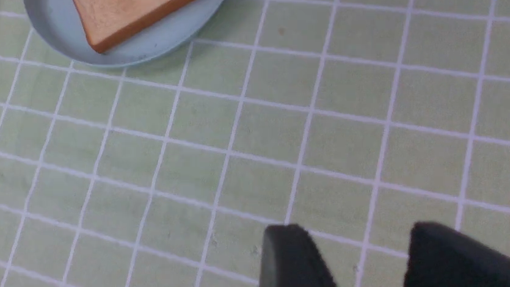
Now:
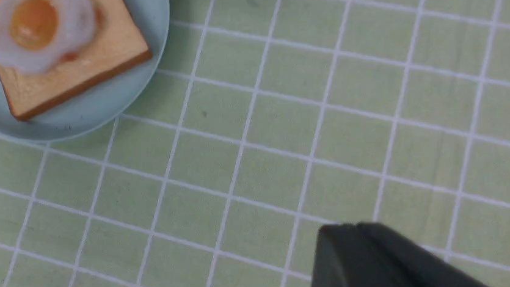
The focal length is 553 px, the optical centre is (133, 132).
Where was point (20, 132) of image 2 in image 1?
[96, 62]
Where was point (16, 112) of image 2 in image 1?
[93, 41]
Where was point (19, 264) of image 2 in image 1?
[96, 190]
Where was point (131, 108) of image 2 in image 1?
[206, 34]
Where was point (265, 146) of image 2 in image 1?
[348, 58]
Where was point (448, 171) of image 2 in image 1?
out of view
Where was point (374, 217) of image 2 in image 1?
[473, 120]
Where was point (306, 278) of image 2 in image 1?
[398, 189]
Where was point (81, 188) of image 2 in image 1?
[157, 114]
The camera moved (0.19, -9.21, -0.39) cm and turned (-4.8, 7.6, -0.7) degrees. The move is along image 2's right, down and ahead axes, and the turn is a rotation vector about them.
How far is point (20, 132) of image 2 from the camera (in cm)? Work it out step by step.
Same point in image 1: (96, 62)
Lens distortion: small
With the camera's turn undone = (96, 62) rotated by (4.8, -7.6, 0.7) degrees = (21, 12)
Parallax in y = 12 − 132 = -120 px
Pixels from centre = 12 − 132 = -120 px
Depth = (focal length × move down − pixels from centre × move ahead) ÷ parallax = (553 × (-9.21) − (-120) × (-0.39)) ÷ (-120) = (-5093.13 − 46.8) ÷ (-120) = -5139.93 ÷ (-120) = 42.8 cm
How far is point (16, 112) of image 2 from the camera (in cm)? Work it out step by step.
Same point in image 1: (93, 41)
Lens distortion: small
With the camera's turn undone = (93, 41) rotated by (4.8, -7.6, 0.7) degrees = (18, -11)
Parallax in y = -11 − 112 = -123 px
Pixels from centre = -11 − 132 = -143 px
Depth = (focal length × move down − pixels from centre × move ahead) ÷ parallax = (553 × (-9.21) − (-143) × (-0.39)) ÷ (-123) = (-5093.13 − 55.77) ÷ (-123) = -5148.9 ÷ (-123) = 41.9 cm
